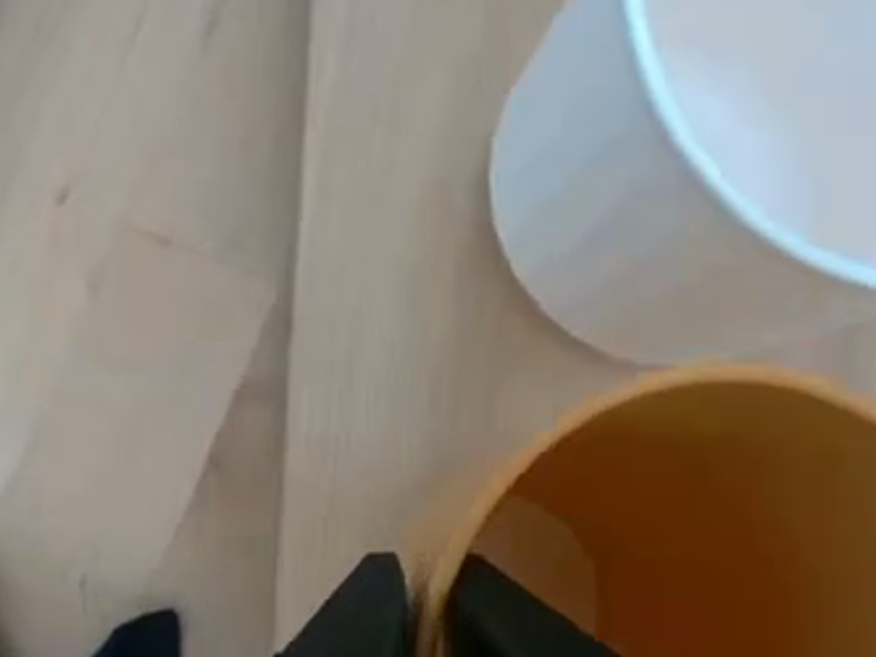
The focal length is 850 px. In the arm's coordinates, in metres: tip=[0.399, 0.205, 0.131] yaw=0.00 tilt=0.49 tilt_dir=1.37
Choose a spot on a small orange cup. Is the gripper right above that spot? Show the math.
Small orange cup: at (737, 624)
Where the gripper would land: (335, 576)
Offset right in the picture ≈ 0.067 m
Offset up in the picture ≈ -0.007 m
Picture right, in the arm's axes = (cos(yaw), sin(yaw)) = (cos(0.00), sin(0.00)) = (1.000, 0.000)
Picture up, in the arm's axes = (-sin(yaw), cos(yaw)) = (0.000, 1.000)
Move = offset right · picture right + offset up · picture up = 0.067 · (1.000, 0.000) + (-0.007) · (0.000, 1.000) = (0.067, -0.007) m
Goal = tip + move = (0.399, 0.205) + (0.067, -0.007) = (0.466, 0.198) m
Length of the move = √(0.067² + (-0.007)²) = 0.067 m
Lined up (within 0.02 m)? 0.067 ≥ 0.02, so no
